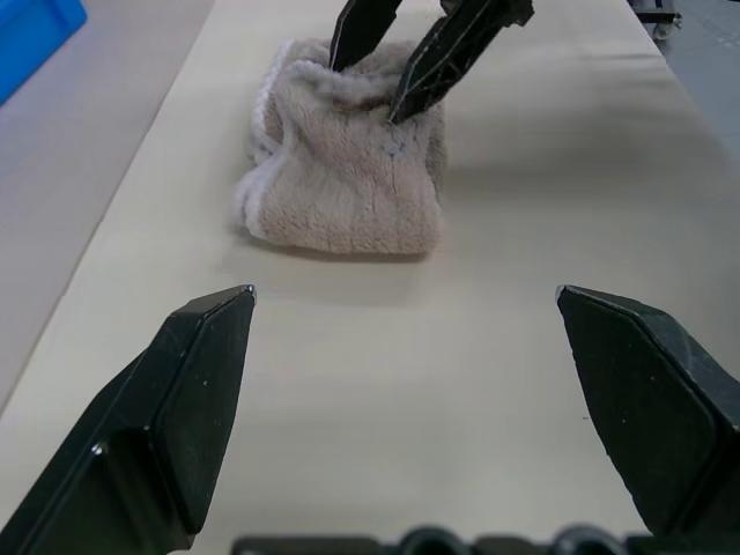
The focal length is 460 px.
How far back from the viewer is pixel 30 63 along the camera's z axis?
417mm

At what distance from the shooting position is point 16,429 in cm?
21.2

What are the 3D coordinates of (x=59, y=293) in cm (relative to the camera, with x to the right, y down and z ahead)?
(-17.5, 0.7, 25.7)

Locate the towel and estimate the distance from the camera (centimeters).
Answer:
[347,174], 22.9 centimeters

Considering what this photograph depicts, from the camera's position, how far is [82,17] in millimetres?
477

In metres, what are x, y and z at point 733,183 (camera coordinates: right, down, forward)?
(0.205, -0.055, 0.250)

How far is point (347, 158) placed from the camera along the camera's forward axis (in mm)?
227

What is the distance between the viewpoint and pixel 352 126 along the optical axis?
0.228 m

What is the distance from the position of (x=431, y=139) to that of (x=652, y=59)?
0.214m

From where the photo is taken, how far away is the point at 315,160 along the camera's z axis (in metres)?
0.238

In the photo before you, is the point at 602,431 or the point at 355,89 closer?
the point at 602,431

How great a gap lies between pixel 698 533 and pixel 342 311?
16.8 centimetres

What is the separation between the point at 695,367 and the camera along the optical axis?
2.56 inches

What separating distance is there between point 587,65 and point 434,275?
9.04 inches

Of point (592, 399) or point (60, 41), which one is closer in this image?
point (592, 399)

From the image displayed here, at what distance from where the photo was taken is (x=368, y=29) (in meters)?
0.244

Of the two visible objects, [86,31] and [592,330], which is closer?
[592,330]

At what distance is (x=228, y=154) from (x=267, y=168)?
0.071 m
